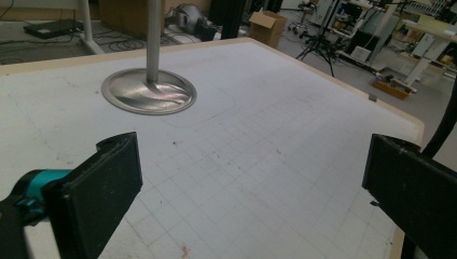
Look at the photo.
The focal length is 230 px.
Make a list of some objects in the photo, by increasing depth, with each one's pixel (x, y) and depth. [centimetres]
round metal stand: [152, 91], 37.6 cm
cardboard box: [130, 17], 202.8 cm
shallow wooden box: [396, 92], 252.8 cm
cardboard box: [267, 28], 257.5 cm
black tripod: [319, 39], 307.3 cm

